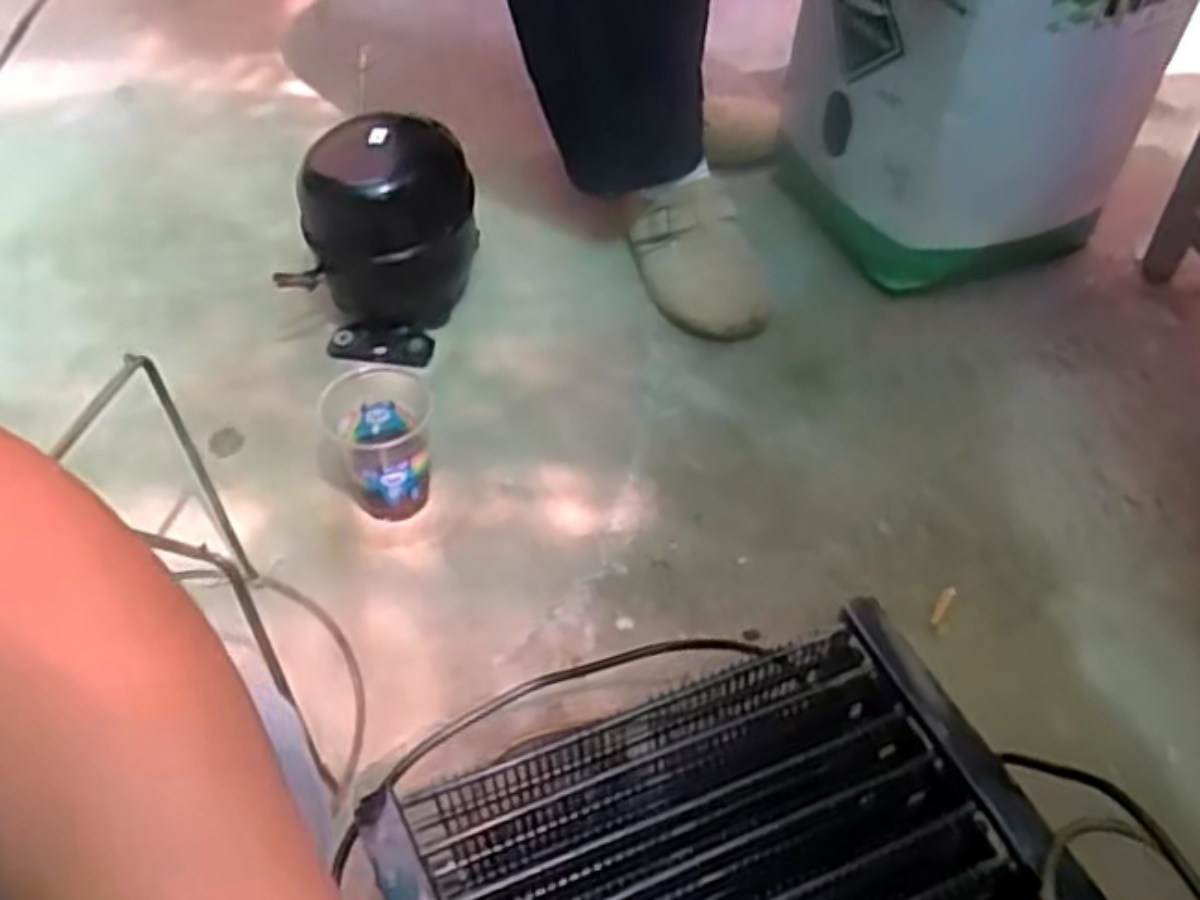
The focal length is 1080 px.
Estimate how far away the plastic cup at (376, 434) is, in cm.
88.5
